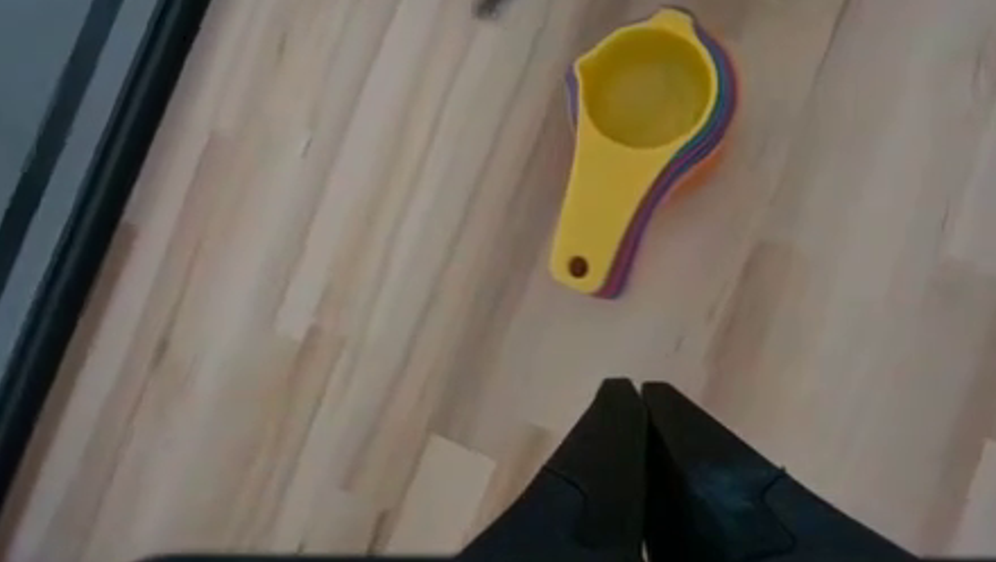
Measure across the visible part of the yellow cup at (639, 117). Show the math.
True size ≈ 12.2 cm
Opposite edges: (554, 239), (701, 29)
Size in the image = √((701 - 554)² + (239 - 29)²) = 256 px
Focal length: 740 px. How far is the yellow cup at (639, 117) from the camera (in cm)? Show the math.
Depth = focal length · true size / size in the image = 740 · 12.2 / 256 = 35.3 cm
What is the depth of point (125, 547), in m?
0.445
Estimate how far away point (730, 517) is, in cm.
6.7
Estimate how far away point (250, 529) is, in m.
0.432
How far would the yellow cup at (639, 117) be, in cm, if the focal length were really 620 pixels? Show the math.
Depth = focal length · true size / size in the image = 620 · 12.2 / 256 = 29.5 cm
